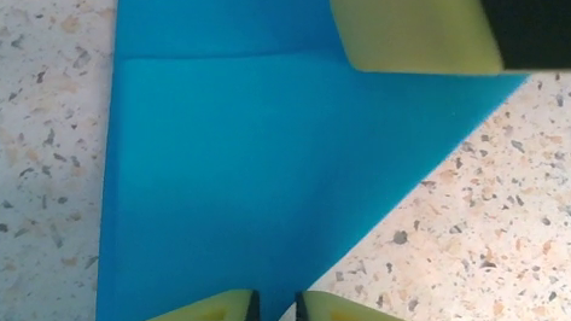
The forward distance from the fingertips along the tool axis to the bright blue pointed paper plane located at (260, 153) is 3.1 centimeters.
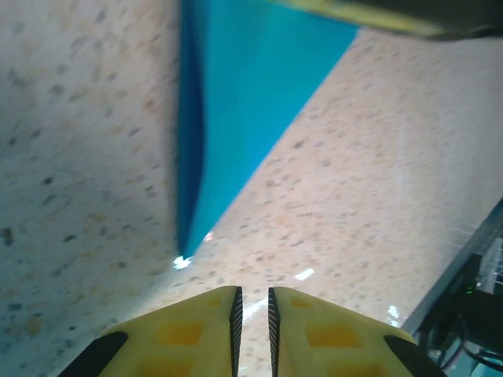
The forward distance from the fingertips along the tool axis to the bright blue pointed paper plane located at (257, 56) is 5.2 centimeters.
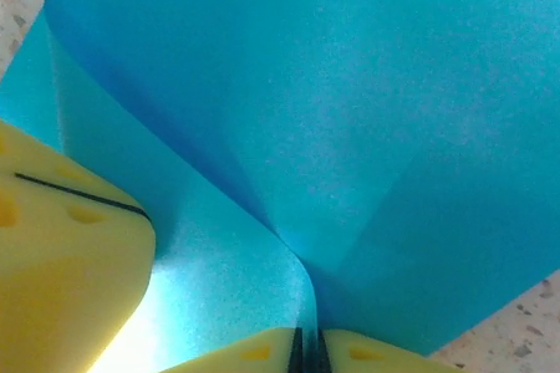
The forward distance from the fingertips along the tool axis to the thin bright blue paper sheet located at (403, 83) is 0.7 centimeters.
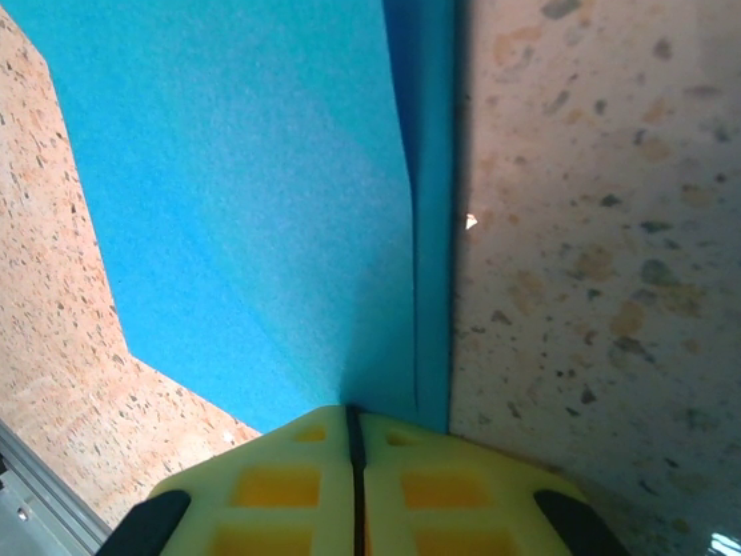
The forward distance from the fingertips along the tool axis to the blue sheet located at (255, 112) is 0.6 centimeters.
